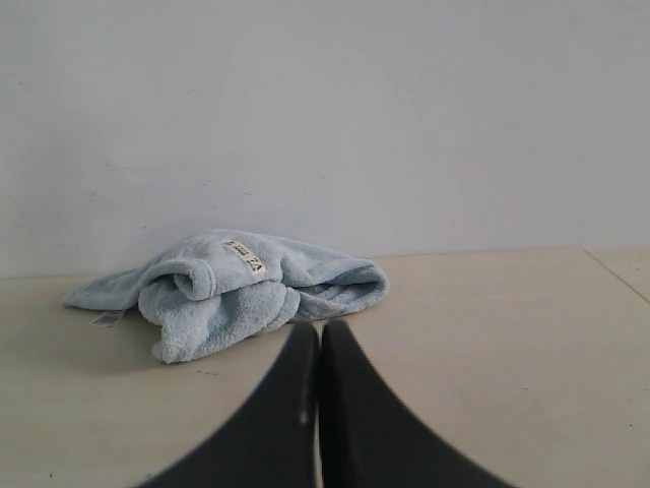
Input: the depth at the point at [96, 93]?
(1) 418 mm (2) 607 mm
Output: (2)
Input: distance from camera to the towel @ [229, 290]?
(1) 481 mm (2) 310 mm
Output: (1)
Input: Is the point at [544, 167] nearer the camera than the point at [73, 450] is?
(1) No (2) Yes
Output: (1)
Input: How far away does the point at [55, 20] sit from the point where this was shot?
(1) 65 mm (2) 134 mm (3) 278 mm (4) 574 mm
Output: (4)
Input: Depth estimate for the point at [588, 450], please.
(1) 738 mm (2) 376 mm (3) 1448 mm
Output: (2)
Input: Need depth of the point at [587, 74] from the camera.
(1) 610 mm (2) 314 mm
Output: (1)
